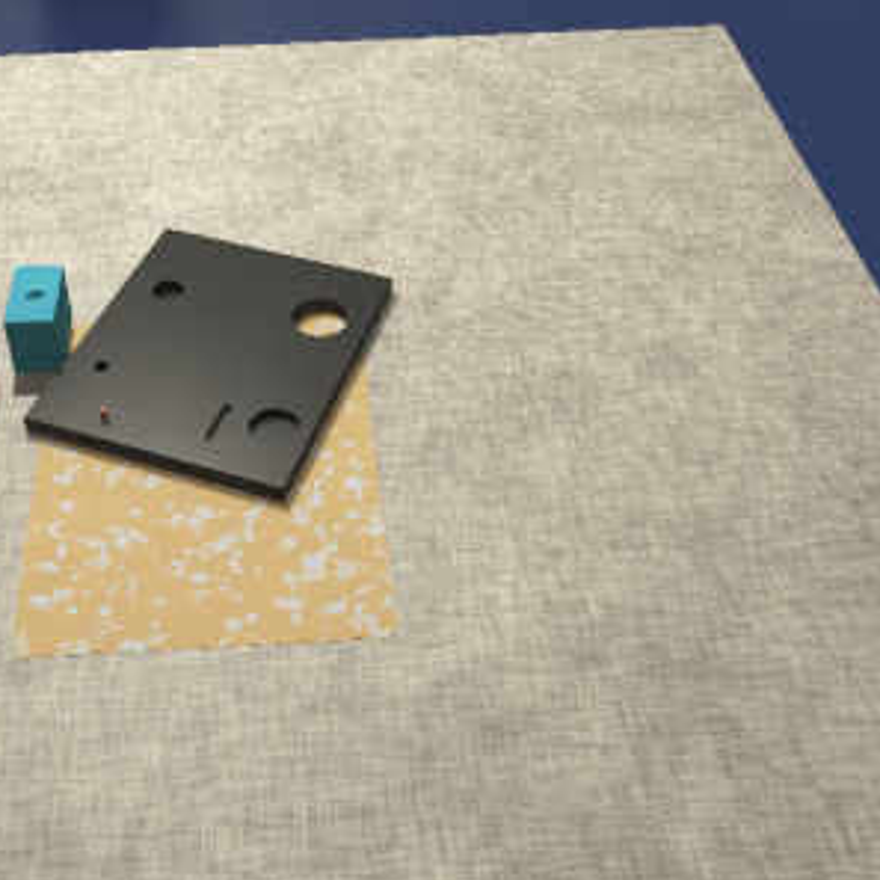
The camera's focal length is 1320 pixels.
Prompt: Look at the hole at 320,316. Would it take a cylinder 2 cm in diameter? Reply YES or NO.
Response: YES.

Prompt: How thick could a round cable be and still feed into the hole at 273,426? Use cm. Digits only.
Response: 3

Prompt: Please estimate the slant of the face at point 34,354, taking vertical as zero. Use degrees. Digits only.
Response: 0

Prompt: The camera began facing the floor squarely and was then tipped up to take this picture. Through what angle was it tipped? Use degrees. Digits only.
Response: 44

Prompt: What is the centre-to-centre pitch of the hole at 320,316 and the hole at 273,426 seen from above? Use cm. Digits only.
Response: 11

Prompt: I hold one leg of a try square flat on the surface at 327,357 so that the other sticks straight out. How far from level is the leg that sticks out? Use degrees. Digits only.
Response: 89

